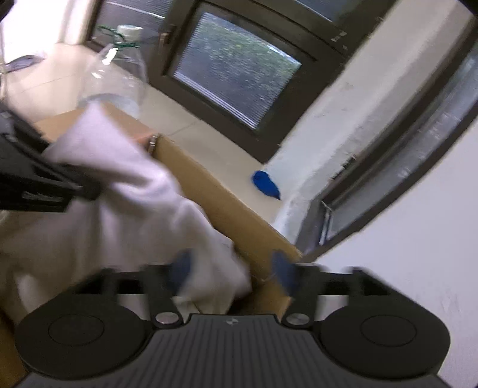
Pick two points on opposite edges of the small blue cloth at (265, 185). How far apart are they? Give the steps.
Real size ≈ 13.0 cm
Edges: (255, 172), (276, 198)
Size in pixels = √((276 - 255)² + (198 - 172)²) = 33 px
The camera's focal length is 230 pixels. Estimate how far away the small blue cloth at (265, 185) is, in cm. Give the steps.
Depth = focal length × real size / size in pixels = 230 × 13.0 / 33 = 90.6 cm
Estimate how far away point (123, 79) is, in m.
0.385
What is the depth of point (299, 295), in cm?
6.9
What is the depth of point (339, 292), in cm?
7.4
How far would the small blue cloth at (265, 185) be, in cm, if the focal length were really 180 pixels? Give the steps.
Depth = focal length × real size / size in pixels = 180 × 13.0 / 33 = 70.9 cm
